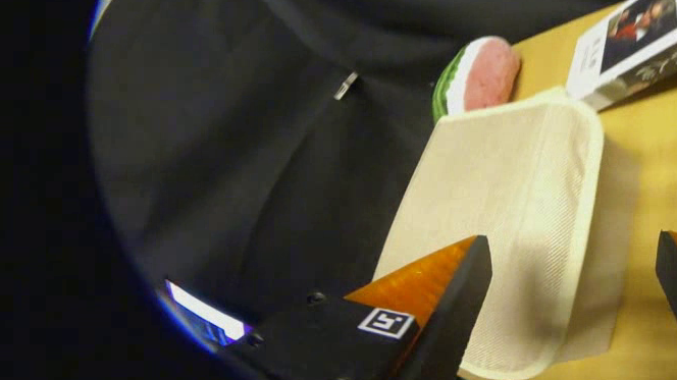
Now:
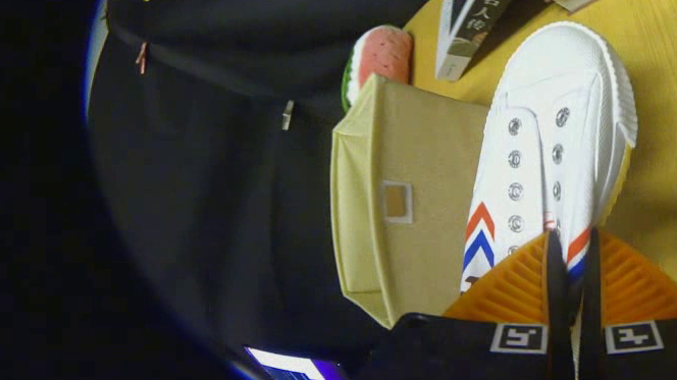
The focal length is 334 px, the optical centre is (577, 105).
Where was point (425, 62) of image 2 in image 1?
[532, 87]
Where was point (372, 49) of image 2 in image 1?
[487, 58]
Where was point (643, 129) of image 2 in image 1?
out of view
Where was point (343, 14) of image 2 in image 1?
[454, 10]
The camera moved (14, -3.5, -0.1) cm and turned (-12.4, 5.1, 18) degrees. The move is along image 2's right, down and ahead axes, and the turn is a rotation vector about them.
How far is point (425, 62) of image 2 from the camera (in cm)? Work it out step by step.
In image 1: (532, 87)
Lens distortion: too large to triangulate
Estimated depth ≈ 62.2 cm
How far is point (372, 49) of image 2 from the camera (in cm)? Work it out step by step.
In image 1: (487, 58)
Lens distortion: too large to triangulate
Estimated depth ≈ 57.5 cm
